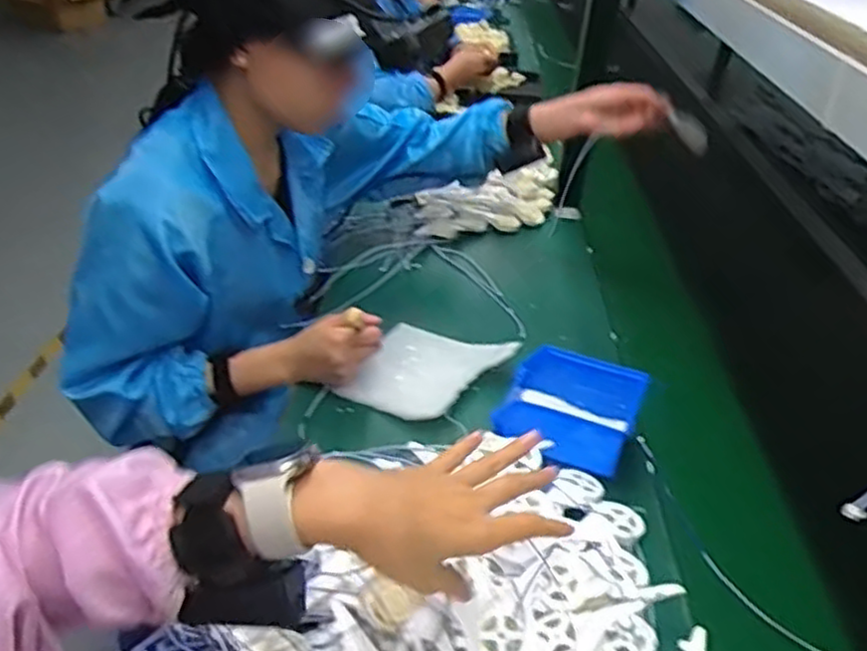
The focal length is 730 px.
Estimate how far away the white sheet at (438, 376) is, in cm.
85.4
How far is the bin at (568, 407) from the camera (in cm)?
76.4
